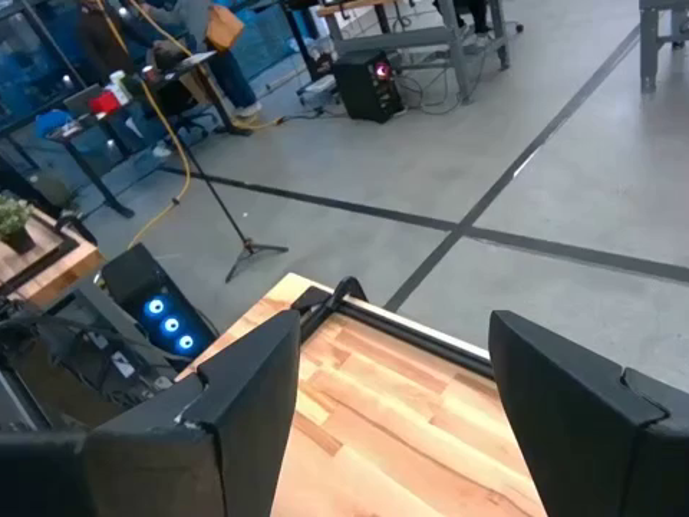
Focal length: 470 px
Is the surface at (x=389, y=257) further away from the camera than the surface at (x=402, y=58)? no
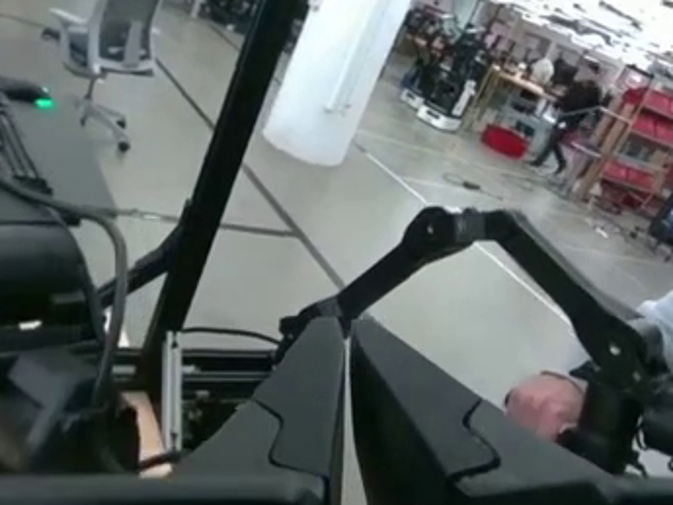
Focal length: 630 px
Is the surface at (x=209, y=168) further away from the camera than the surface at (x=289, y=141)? no
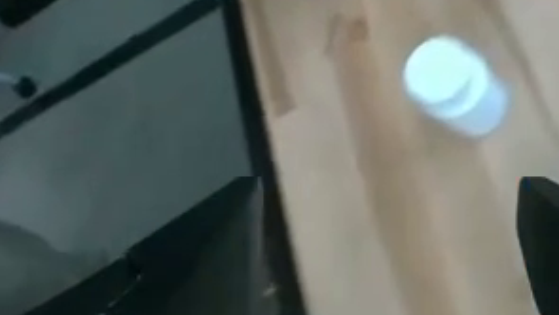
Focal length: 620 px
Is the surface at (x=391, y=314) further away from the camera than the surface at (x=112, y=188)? no
